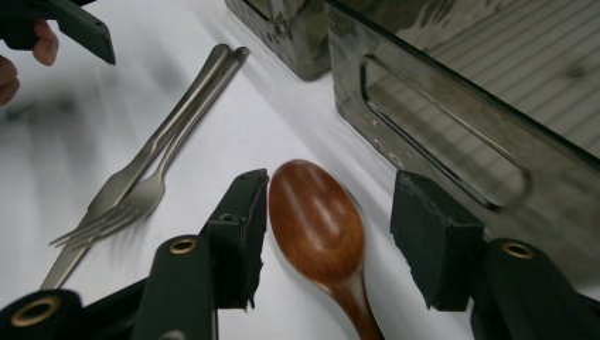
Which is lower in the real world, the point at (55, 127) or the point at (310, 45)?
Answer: the point at (55, 127)
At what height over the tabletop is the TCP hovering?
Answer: 52 millimetres
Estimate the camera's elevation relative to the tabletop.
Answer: 149 millimetres
